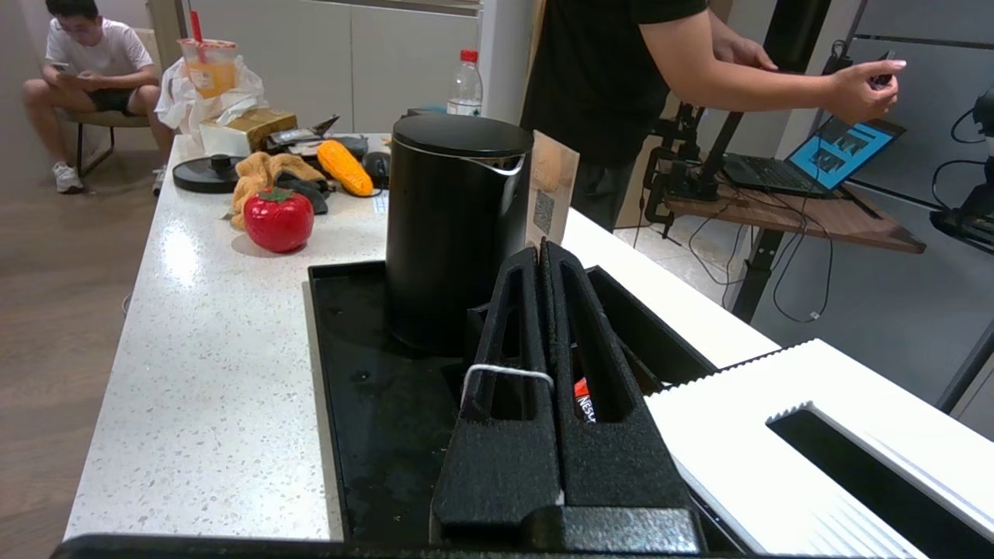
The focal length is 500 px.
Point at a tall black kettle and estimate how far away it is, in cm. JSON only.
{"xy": [457, 160], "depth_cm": 36.6}
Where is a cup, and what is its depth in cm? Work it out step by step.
Pixel: (208, 55)
Edges: (205, 98), (207, 40)
Size in pixels = sqrt((207 - 205)^2 + (98 - 40)^2) = 58 px
Physical size ≈ 10.0 cm
Distance from the camera = focal length * physical size / size in pixels = 500 * 10.0 / 58 = 86.2 cm
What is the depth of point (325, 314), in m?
0.486
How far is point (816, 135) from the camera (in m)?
1.288
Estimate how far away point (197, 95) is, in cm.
85.2
